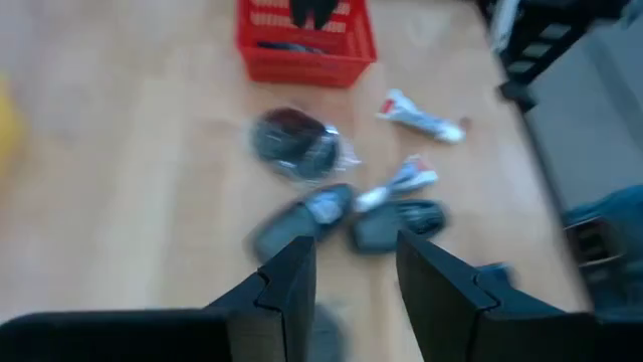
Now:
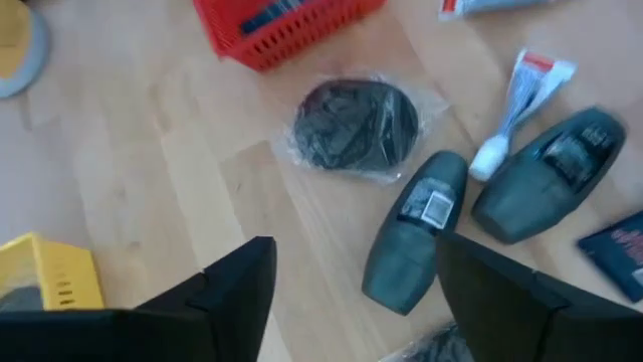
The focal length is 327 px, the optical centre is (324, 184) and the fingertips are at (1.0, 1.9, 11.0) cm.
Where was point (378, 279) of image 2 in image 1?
[272, 231]
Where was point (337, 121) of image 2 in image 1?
[286, 133]
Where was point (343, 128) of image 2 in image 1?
[289, 139]
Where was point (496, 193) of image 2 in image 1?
[367, 216]
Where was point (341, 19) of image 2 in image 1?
[320, 79]
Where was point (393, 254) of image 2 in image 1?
[289, 220]
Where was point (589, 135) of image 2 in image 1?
[428, 209]
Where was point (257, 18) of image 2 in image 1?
[273, 44]
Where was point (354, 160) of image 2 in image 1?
[289, 160]
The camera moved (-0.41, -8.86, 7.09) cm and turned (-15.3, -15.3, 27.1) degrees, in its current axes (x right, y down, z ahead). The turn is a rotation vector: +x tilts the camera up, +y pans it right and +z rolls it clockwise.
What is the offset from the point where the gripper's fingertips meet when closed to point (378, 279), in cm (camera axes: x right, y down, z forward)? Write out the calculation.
Match in image 1: (272, 231)
Lens distortion: small
Without the rotation = (272, 231) rotated by (15.3, 15.3, -27.1) degrees = (364, 144)
Disparity in y = 144 - 279 = -135 px
Pixels from centre = 144 - 184 = -40 px
Depth = (focal length * move down - pixels from centre * move ahead) / disparity = (327 * (-8.86) - (-40) * 7.09) / (-135) = (-2897.22 - (-283.6)) / (-135) = -2613.62 / (-135) = 19.4 cm
Right of the camera = (x - centre x) * depth / focal length = (378 - 324) * 19.4 / 327 = 3.2 cm
Down from the camera = (y - centre y) * depth / focal length = (279 - 184) * 19.4 / 327 = 5.6 cm
Offset = (right, down, depth) - fingertips = (3.2, 5.6, 19.4) - (1.0, 1.9, 11.0) = (2.2, 3.7, 8.4) cm
Would the fingertips close on that exact spot? no
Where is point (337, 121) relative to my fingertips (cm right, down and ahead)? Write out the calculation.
Match in image 1: (286, 133)
Lens distortion: small
Without the rotation = (286, 133) rotated by (15.3, 15.3, -27.1) degrees = (329, 45)
Disparity in y = 45 - 121 = -76 px
Pixels from centre = 45 - 184 = -139 px
Depth = (focal length * move down - pixels from centre * move ahead) / disparity = (327 * (-8.86) - (-139) * 7.09) / (-76) = (-2897.22 - (-985.51)) / (-76) = -1911.71 / (-76) = 25.2 cm
Right of the camera = (x - centre x) * depth / focal length = (337 - 324) * 25.2 / 327 = 1.0 cm
Down from the camera = (y - centre y) * depth / focal length = (121 - 184) * 25.2 / 327 = -4.9 cm
Offset = (right, down, depth) - fingertips = (1.0, -4.9, 25.2) - (1.0, 1.9, 11.0) = (0.0, -6.8, 14.2) cm
Would the fingertips close on that exact spot? no
